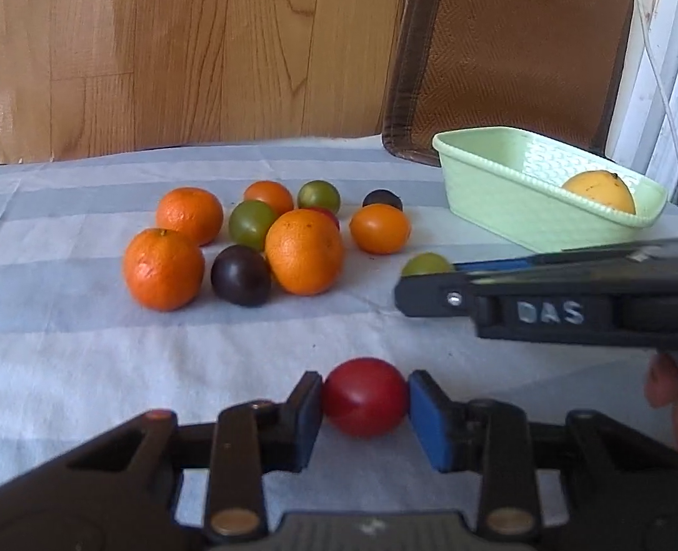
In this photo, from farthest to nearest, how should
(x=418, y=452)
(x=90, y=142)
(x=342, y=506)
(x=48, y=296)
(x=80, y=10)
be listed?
(x=90, y=142)
(x=80, y=10)
(x=48, y=296)
(x=418, y=452)
(x=342, y=506)

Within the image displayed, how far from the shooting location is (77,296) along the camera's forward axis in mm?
206

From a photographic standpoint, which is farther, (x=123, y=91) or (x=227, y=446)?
(x=123, y=91)

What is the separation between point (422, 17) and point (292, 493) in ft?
1.54

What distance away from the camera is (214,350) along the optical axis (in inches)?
7.51

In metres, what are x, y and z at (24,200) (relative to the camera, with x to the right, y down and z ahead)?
(-0.240, -0.056, 0.292)

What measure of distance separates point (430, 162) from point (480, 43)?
16.2cm

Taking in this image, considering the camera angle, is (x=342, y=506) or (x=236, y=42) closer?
(x=342, y=506)

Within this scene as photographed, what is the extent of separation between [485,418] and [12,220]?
314 millimetres

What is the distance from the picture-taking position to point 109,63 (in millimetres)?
377

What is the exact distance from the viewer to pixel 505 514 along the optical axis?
0.06 meters

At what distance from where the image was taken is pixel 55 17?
333mm

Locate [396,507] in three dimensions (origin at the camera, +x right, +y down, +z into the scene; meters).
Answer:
(0.018, 0.076, 0.138)

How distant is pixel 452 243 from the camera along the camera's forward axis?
0.30 metres

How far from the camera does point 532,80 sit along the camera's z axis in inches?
20.59

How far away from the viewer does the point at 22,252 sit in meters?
0.23

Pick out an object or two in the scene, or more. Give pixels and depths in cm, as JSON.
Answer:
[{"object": "brown mat", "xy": [510, 31], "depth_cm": 47.3}, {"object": "cloth", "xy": [17, 344], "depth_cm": 17.2}, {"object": "red fruit", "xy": [363, 397], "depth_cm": 13.9}]

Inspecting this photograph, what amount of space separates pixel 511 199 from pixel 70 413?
28.1 cm
